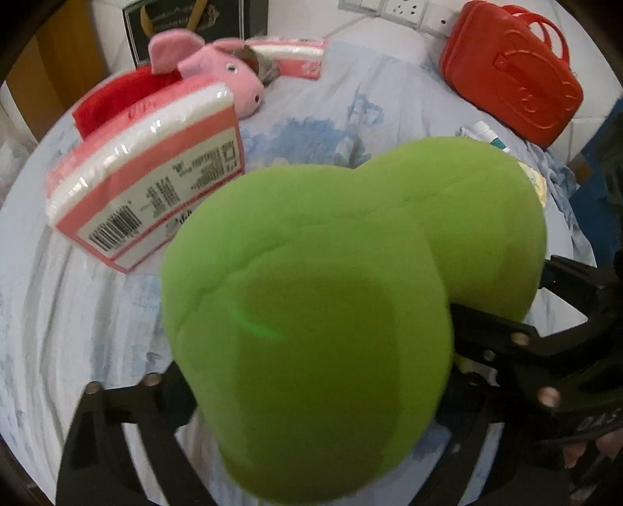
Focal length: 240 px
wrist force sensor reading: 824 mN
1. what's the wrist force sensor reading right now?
the wrist force sensor reads 824 mN.
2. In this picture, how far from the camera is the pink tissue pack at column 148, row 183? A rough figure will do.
Estimated at 96 mm.
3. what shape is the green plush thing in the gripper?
it's a rounded, lumpy shape with a bulge on one side.
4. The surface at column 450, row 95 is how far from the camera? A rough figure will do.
About 289 mm.
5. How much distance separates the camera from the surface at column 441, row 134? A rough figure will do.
226 mm from the camera.
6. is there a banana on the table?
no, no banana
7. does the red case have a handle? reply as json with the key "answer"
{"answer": "yes"}
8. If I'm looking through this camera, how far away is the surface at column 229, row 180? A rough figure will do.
Estimated at 139 mm.
